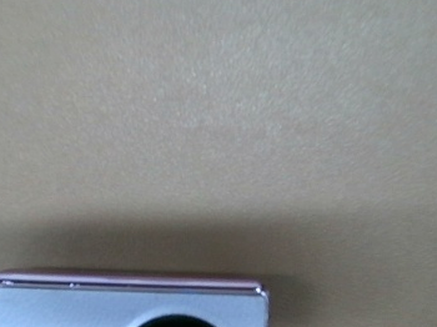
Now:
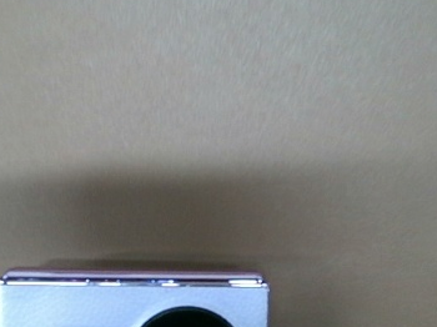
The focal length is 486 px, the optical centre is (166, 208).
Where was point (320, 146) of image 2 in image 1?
[368, 102]
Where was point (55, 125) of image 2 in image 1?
[68, 76]
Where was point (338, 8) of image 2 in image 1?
out of view
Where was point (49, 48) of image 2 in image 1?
out of view
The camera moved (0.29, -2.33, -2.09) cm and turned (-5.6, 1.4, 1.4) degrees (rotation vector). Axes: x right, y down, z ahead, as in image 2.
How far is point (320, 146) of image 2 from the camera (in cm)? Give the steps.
Same point in image 1: (368, 102)
Lens distortion: small
With the camera's turn undone = (368, 102) rotated by (5.6, -1.4, -1.4) degrees = (356, 47)
Parallax in y = 47 - 146 = -99 px
Pixels from centre = 47 - 208 = -161 px
Depth = (focal length * move down - pixels from centre * move ahead) / parallax = (486 * (-2.33) - (-161) * (-2.09)) / (-99) = (-1132.38 - 336.49) / (-99) = -1468.87 / (-99) = 14.8 cm
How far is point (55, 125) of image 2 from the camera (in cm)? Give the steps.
Same point in image 1: (68, 76)
Lens distortion: small
With the camera's turn undone = (68, 76) rotated by (5.6, -1.4, -1.4) degrees = (48, 25)
Parallax in y = 25 - 125 = -100 px
Pixels from centre = 25 - 208 = -183 px
Depth = (focal length * move down - pixels from centre * move ahead) / parallax = (486 * (-2.33) - (-183) * (-2.09)) / (-100) = (-1132.38 - 382.47) / (-100) = -1514.85 / (-100) = 15.1 cm
